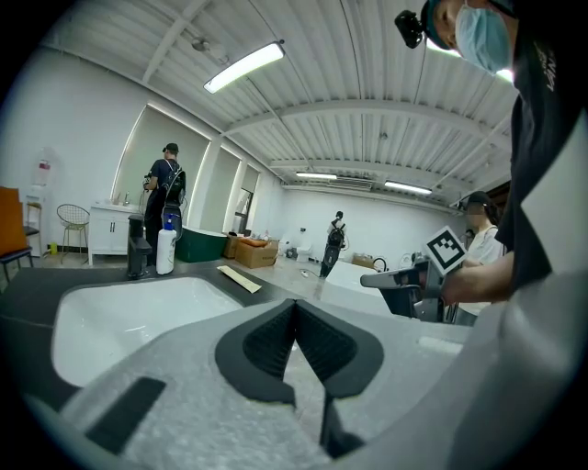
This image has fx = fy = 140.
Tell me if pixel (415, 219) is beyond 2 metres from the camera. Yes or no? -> Yes.
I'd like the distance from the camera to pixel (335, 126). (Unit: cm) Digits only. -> 212.0
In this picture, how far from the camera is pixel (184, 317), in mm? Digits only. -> 253
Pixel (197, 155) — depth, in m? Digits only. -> 2.424
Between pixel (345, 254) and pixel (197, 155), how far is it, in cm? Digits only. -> 491.7
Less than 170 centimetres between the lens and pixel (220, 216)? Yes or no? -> No.
